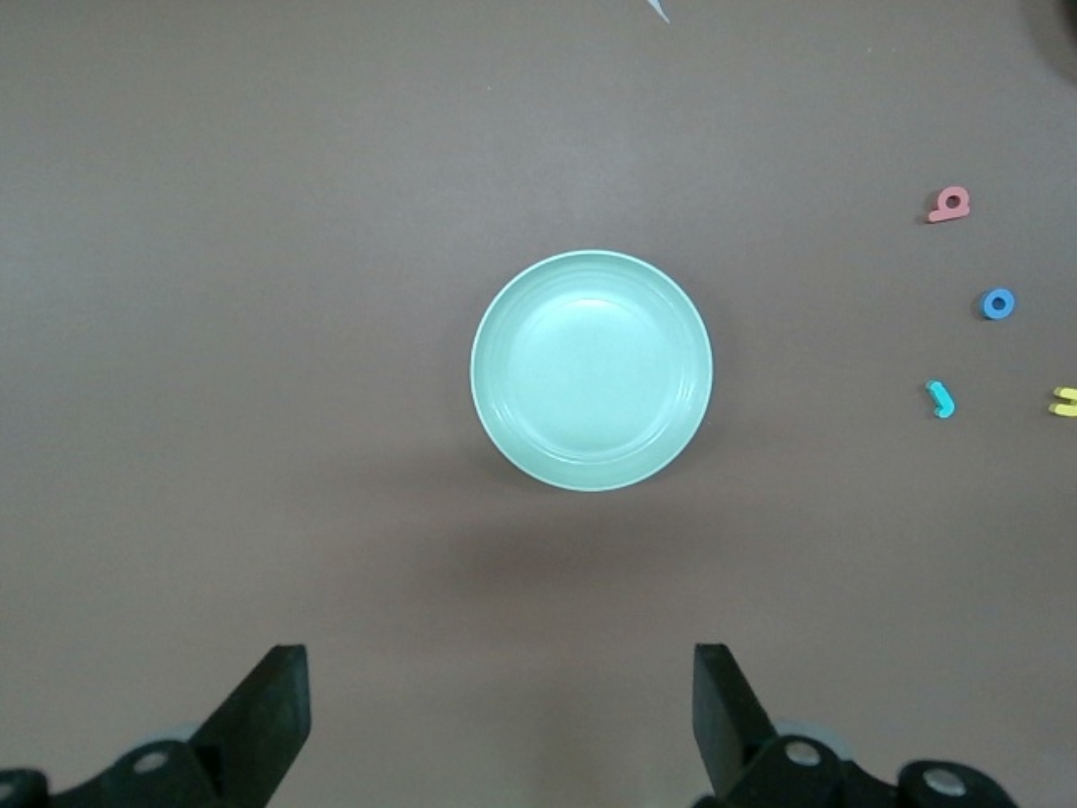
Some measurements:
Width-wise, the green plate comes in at 19.5 centimeters.
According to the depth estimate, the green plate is 55.2 centimeters from the camera.
